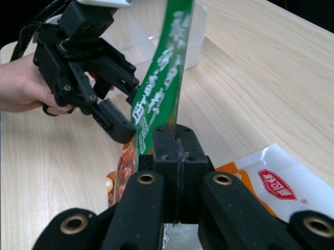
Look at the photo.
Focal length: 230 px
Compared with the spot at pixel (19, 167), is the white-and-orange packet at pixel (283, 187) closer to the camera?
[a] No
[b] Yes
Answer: b
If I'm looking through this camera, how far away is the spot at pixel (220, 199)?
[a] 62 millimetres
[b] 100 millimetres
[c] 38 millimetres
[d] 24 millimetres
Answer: a
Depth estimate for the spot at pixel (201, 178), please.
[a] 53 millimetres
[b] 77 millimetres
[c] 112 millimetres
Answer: b
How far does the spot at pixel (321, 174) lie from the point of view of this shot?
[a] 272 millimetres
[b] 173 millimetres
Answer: a
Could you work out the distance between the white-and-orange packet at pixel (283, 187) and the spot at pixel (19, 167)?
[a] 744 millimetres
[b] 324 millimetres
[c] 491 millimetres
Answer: b
